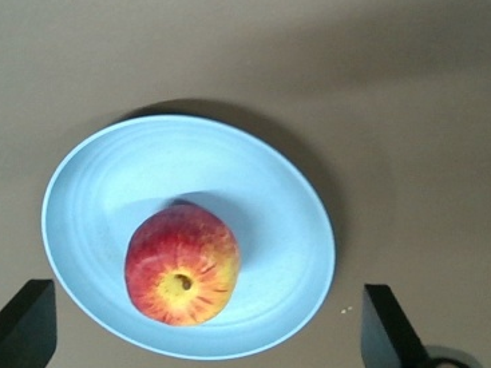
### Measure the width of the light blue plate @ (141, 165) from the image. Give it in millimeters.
~195 mm.

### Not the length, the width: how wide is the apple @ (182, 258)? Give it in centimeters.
~6.6 cm.

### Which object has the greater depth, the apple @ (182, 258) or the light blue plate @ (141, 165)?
The light blue plate.

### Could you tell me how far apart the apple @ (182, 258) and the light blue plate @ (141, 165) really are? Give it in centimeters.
~7.7 cm.

